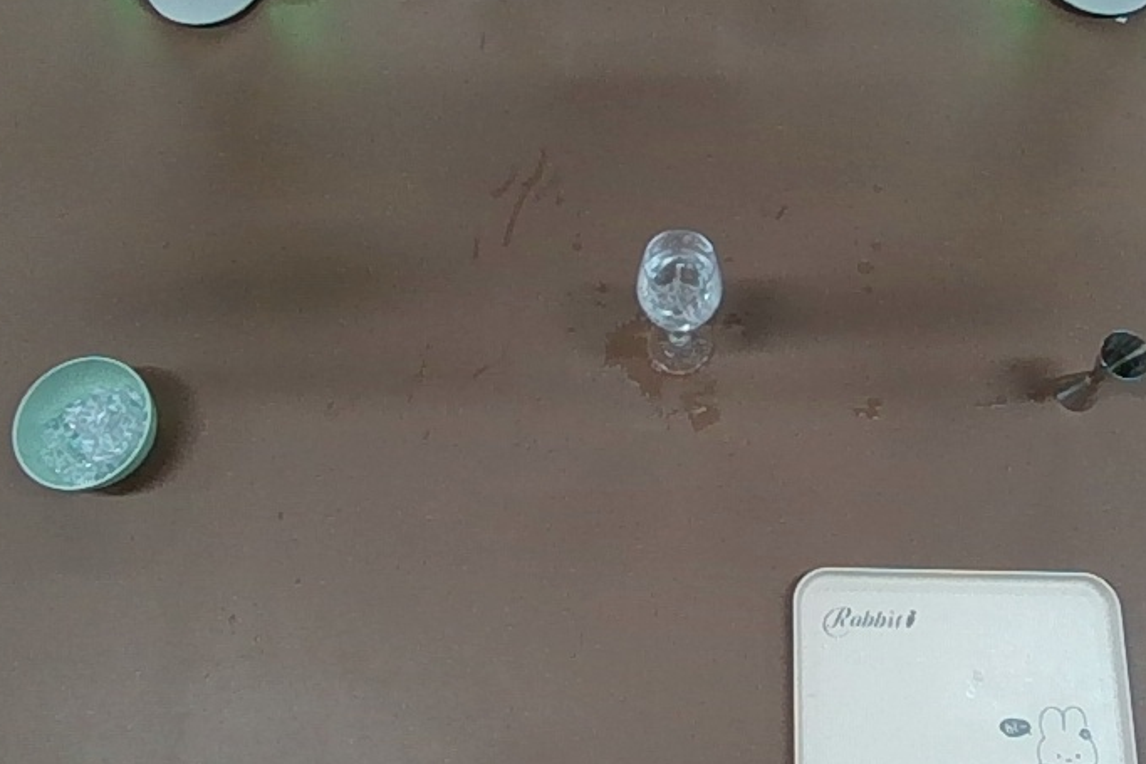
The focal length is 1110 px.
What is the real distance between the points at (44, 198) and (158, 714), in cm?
58.5
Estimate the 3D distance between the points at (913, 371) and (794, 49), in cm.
40.7
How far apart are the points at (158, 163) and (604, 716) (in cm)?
77.5
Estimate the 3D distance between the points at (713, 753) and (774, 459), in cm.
28.2
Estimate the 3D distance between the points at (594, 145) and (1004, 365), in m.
0.498
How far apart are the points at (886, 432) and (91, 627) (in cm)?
79.3
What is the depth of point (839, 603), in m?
1.047
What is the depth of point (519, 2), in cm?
128.7
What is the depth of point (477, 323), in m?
1.161
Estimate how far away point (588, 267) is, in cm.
117.4
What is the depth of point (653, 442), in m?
1.109
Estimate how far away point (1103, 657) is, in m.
1.023
